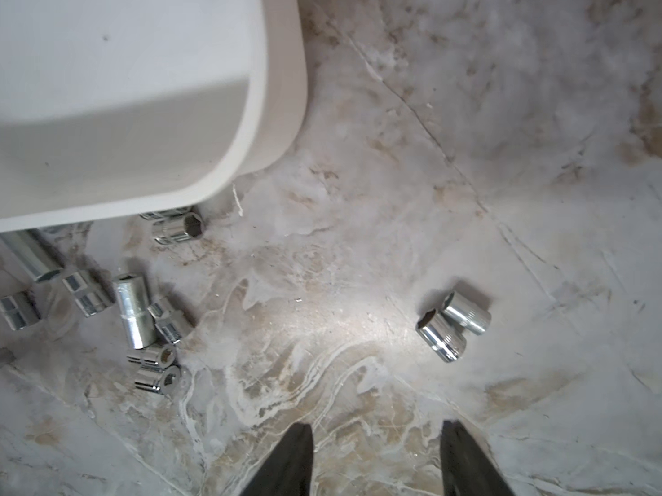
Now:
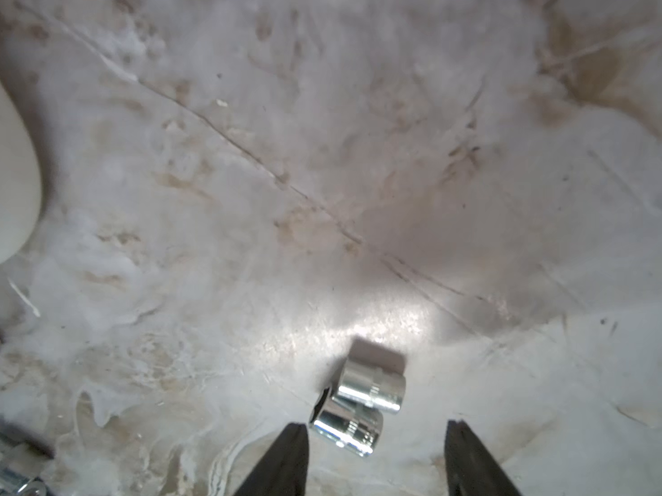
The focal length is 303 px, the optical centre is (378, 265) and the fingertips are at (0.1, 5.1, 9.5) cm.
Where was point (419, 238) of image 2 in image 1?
[526, 217]
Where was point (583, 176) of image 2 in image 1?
[643, 199]
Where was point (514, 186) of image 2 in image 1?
[597, 196]
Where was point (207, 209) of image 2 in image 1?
[393, 168]
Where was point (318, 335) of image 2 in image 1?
[435, 271]
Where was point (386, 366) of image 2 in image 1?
[478, 302]
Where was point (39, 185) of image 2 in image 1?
[298, 129]
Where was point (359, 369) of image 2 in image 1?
[462, 299]
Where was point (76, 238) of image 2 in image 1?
[295, 167]
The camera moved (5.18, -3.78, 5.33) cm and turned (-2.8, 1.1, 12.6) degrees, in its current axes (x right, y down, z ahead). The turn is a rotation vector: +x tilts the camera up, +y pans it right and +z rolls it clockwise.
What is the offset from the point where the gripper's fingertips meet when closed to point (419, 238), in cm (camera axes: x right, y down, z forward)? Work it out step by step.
In image 1: (526, 217)
Lens distortion: small
With the camera's turn undone = (526, 217) rotated by (2.8, -1.1, -12.6) degrees = (505, 172)
Shift in x = 505 - 419 = 86 px
Pixels from centre = 505 - 378 = 127 px
Depth = (focal length * move right - pixels from centre * move ahead) / shift = (303 * 5.18 - 127 * 5.33) / 86 = (1569.54 - 676.91) / 86 = 892.63 / 86 = 10.4 cm
Right of the camera = (x - centre x) * depth / focal length = (419 - 378) * 10.4 / 303 = 1.4 cm
Down from the camera = (y - centre y) * depth / focal length = (238 - 265) * 10.4 / 303 = -0.9 cm
Offset = (right, down, depth) - fingertips = (1.4, -0.9, 10.4) - (0.1, 5.1, 9.5) = (1.3, -6.0, 0.9) cm
Between the fingers? no
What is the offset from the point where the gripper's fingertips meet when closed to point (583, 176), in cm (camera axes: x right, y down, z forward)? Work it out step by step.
In image 1: (643, 199)
Lens distortion: small
With the camera's turn undone = (643, 199) rotated by (2.8, -1.1, -12.6) degrees = (615, 129)
Shift in y = 129 - 176 = -47 px
Pixels from centre = 129 - 265 = -136 px
Depth = (focal length * move down - pixels from centre * move ahead) / shift = (303 * (-3.78) - (-136) * 5.33) / (-47) = (-1145.34 - (-724.88)) / (-47) = -420.46 / (-47) = 8.9 cm
Right of the camera ~ 6.0 cm
Down from the camera ~ -2.5 cm
Offset = (right, down, depth) - fingertips = (6.0, -2.5, 8.9) - (0.1, 5.1, 9.5) = (5.9, -7.6, -0.6) cm
Between the fingers? no
